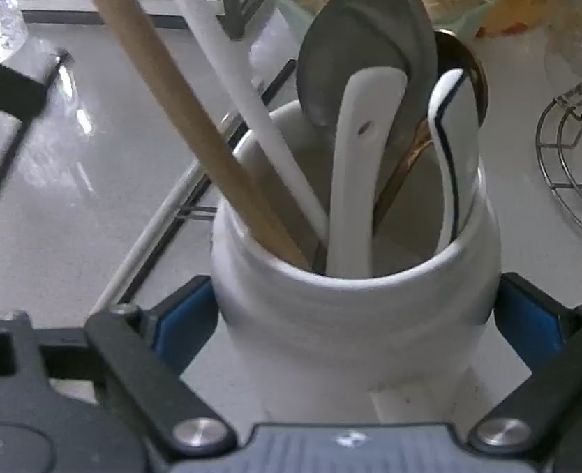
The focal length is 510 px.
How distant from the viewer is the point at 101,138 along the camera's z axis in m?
0.332

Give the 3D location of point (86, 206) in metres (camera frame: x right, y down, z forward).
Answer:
(-0.125, -0.015, 0.297)

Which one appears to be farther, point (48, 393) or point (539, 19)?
point (539, 19)

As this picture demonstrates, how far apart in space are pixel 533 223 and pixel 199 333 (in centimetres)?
20.6

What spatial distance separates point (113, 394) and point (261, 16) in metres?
0.386

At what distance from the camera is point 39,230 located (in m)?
0.289

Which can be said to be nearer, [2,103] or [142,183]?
[2,103]

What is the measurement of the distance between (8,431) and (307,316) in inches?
2.49

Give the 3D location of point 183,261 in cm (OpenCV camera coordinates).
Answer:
(-5.7, 1.4, 26.8)

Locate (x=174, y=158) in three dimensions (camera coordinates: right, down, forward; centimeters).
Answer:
(-7.3, -4.7, 31.3)

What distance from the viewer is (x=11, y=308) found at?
0.257 m

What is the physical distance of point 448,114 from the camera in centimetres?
9.0

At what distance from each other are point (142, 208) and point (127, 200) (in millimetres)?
12

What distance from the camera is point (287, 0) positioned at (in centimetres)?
29.9

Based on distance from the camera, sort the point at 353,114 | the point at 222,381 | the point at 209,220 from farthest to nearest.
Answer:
1. the point at 209,220
2. the point at 222,381
3. the point at 353,114

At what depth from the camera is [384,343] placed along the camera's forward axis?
0.105 meters

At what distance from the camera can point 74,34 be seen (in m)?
0.422

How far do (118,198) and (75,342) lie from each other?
0.222 meters

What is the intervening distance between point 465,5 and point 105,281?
259 mm

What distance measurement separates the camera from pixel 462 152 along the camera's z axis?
9.6cm

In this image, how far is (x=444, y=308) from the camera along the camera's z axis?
0.345 feet

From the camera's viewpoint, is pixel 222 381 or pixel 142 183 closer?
pixel 222 381

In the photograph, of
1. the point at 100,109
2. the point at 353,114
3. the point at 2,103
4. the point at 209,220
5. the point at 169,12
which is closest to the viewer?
the point at 353,114
